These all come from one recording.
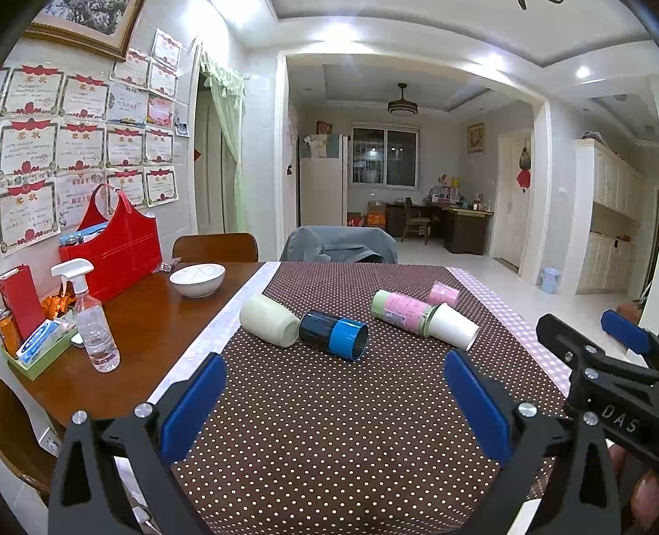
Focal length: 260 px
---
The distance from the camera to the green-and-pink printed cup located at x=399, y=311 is 50.0 centimetres.
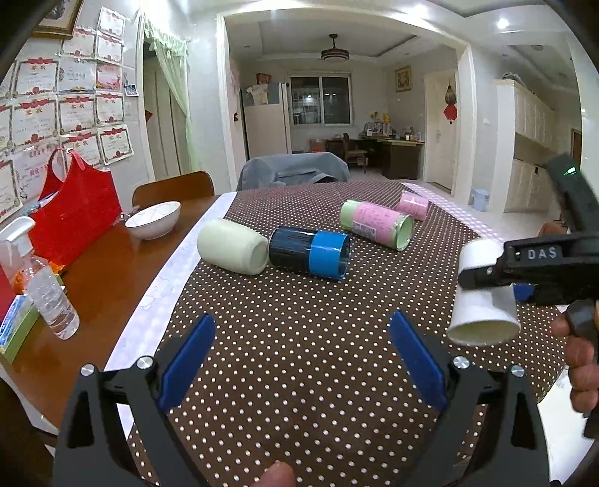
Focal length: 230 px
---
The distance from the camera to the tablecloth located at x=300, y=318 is 26.8 centimetres.
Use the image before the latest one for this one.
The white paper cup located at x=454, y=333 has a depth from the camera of 43.7 centimetres.
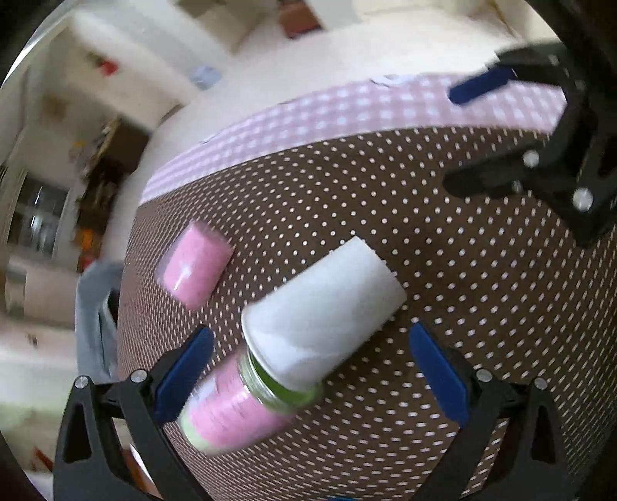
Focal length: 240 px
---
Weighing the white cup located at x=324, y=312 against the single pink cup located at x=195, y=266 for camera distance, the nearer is the white cup.
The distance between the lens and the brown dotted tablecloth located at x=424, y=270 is 16.3 centimetres.
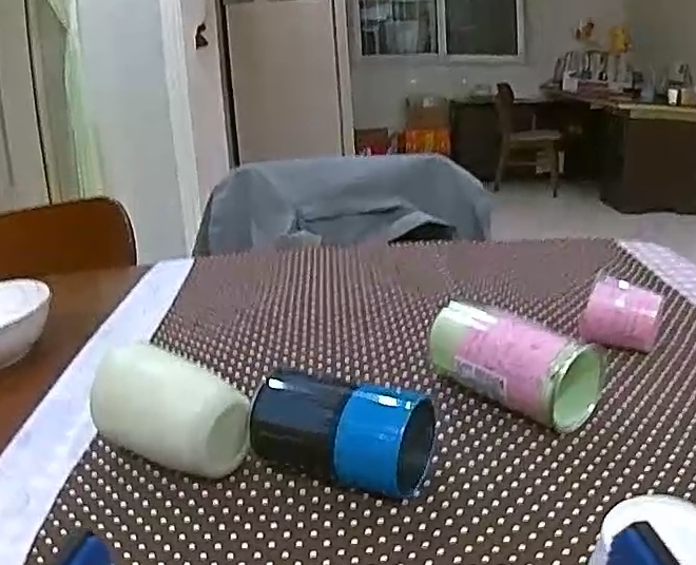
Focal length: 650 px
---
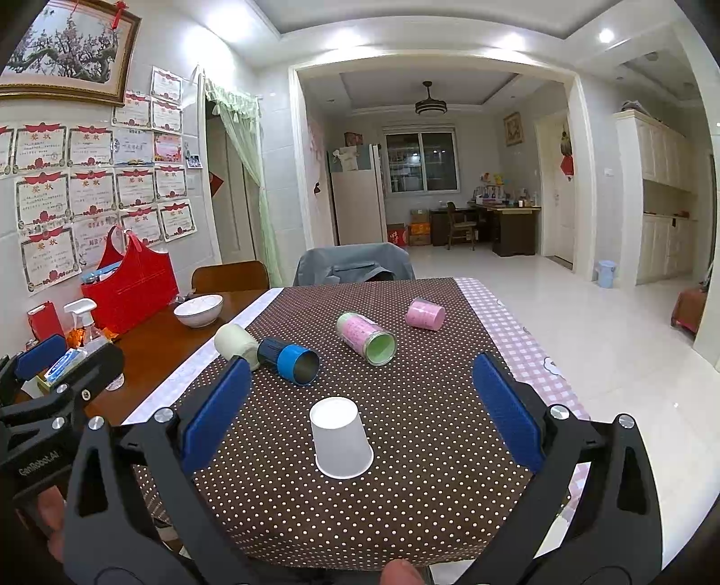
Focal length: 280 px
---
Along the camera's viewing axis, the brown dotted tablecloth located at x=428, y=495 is 22.6 centimetres out.
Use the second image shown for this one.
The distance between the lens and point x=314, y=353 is 22.2 centimetres.
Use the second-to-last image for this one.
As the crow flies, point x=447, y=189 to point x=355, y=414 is 79.7 centimetres.
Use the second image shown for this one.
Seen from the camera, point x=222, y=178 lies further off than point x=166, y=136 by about 45.4 centimetres.
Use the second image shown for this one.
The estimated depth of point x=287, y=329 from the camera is 25.4 centimetres.
